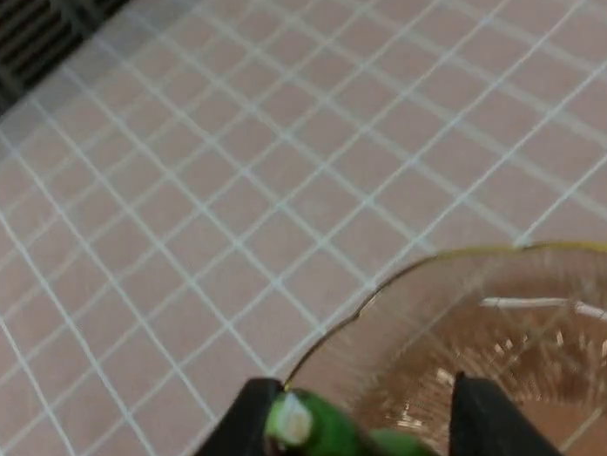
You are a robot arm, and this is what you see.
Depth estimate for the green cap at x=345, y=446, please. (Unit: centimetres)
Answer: 9.4 centimetres
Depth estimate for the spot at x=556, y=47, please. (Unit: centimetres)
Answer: 55.4 centimetres
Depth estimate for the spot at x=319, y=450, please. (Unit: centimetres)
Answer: 9.1 centimetres
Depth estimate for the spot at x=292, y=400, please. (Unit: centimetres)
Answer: 9.3 centimetres
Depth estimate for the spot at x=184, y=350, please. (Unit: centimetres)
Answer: 52.9 centimetres
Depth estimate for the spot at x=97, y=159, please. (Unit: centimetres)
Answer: 70.0 centimetres
